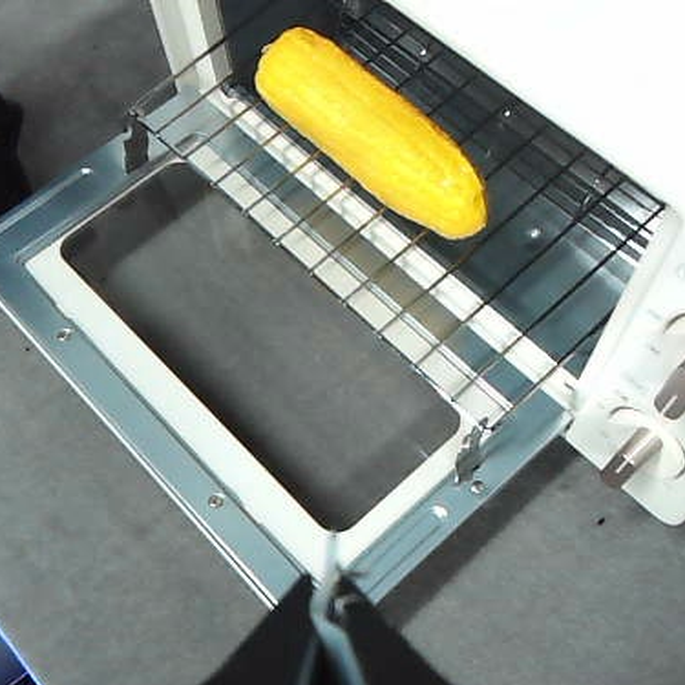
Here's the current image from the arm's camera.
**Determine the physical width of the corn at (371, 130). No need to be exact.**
The corn at (371, 130): about 4 centimetres.

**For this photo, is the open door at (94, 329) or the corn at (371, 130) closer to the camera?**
Going with the corn.

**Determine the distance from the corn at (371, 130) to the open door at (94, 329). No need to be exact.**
Somewhere around 17 centimetres.

